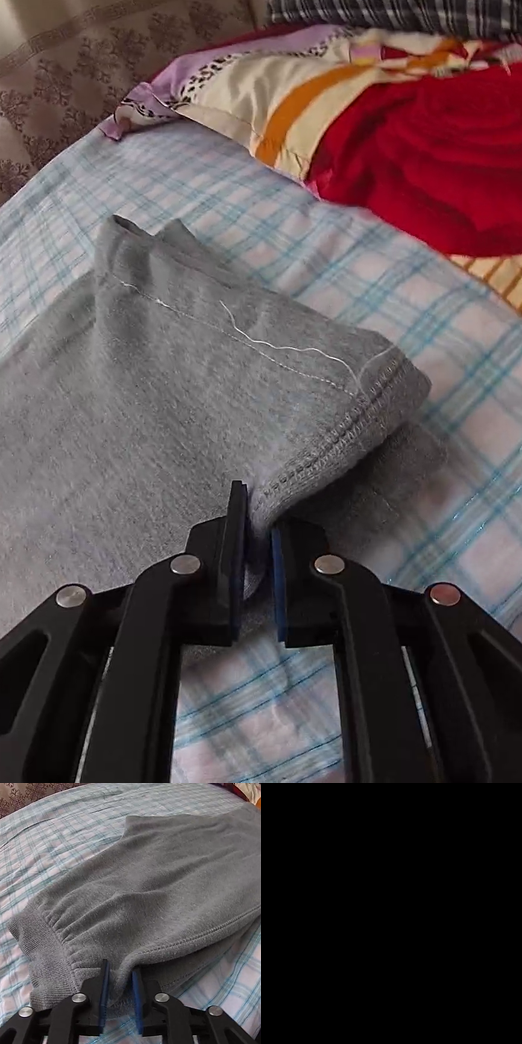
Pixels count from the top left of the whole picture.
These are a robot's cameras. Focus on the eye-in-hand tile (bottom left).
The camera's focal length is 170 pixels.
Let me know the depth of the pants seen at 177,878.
22.7 centimeters
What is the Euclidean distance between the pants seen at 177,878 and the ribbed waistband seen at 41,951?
18.8 centimeters
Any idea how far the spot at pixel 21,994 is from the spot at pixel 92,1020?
15.0 centimeters
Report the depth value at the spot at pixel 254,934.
16.3 centimeters
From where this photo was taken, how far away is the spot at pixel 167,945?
11.7 centimeters
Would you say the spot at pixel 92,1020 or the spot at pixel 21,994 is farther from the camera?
the spot at pixel 21,994
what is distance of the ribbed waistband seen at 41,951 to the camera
14.9 centimeters
